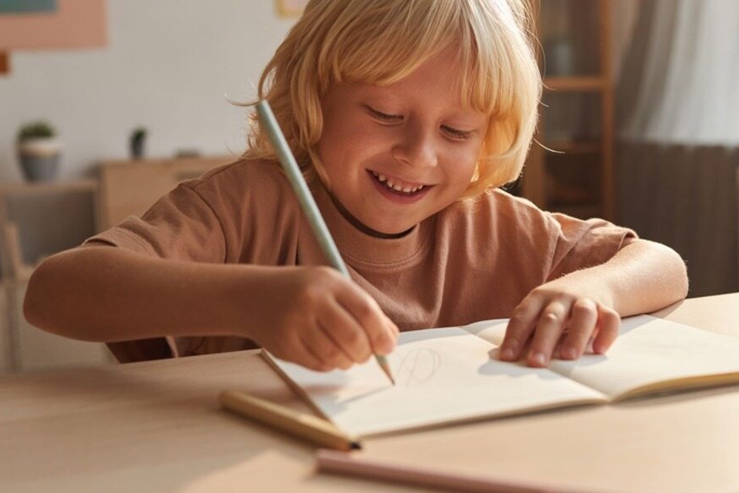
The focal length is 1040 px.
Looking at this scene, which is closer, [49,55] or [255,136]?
[255,136]

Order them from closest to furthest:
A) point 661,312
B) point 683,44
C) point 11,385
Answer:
1. point 11,385
2. point 661,312
3. point 683,44

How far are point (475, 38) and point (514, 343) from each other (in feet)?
1.55

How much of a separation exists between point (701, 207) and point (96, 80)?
2.42m

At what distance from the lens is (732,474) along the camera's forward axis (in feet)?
1.72

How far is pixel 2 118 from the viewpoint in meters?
4.06

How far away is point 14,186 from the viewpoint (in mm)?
3834

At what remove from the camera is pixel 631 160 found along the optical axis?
14.3ft

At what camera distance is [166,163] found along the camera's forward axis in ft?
13.0

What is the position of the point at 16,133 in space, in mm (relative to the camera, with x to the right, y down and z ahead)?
(-1365, -440, 4078)

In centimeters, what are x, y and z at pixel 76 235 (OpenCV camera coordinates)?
(-117, -4, 421)

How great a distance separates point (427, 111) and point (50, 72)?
129 inches

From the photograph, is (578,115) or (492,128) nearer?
(492,128)

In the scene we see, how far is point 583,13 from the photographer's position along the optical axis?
4.39 metres

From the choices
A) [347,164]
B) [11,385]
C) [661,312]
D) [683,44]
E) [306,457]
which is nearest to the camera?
[306,457]

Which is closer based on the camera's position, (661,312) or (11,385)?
(11,385)

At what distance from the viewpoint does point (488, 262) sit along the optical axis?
1.30m

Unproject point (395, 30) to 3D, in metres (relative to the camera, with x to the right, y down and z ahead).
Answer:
(0.03, -0.23, 1.12)

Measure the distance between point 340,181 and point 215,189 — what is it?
0.48 ft

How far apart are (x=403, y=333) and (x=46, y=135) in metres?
3.30

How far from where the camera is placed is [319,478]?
0.55 metres

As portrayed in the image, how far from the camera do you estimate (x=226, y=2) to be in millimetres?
4240

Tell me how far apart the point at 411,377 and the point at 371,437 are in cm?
13
